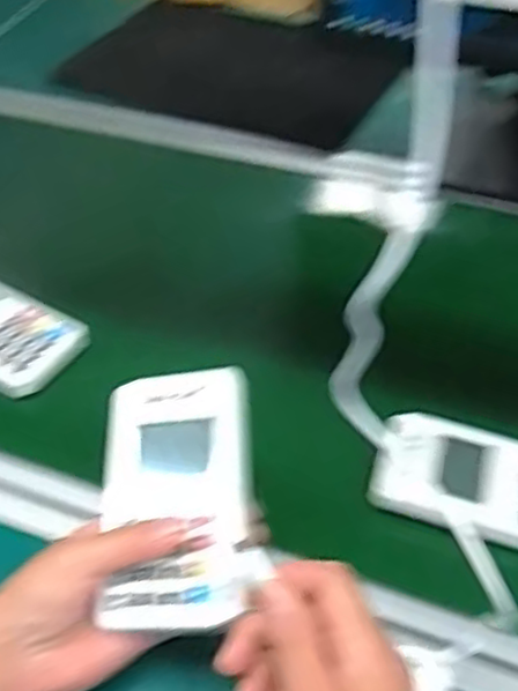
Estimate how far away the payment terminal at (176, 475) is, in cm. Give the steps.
Edges: (184, 373), (174, 634)
Actual size: about 14.1 cm
Size in pixels = sqrt((184 - 174)^2 + (634 - 373)^2) = 261 px
Focal length: about 810 px
Distance = focal length * actual size / size in pixels = 810 * 14.1 / 261 = 43.8 cm
